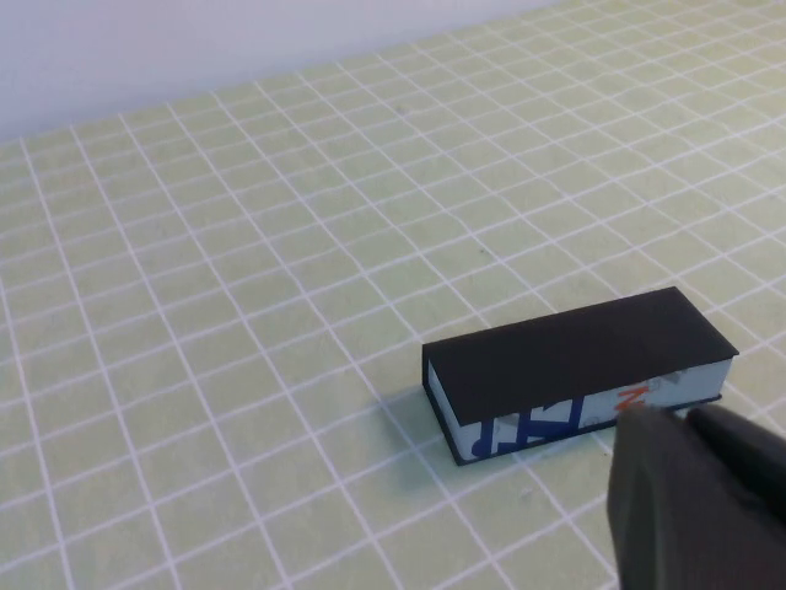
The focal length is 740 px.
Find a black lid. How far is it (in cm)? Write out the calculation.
Position in the image: (542, 361)
Endpoints: (442, 385), (709, 322)
Span in pixels = √((709 - 442)² + (385 - 322)²) = 274 px
Real span ≈ 16.3 cm
Depth = focal length × real span / span in pixels = 740 × 16.3 / 274 = 44.0 cm
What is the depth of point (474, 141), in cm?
70.1
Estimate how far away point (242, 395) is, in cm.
47.6
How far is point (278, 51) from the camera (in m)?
0.830
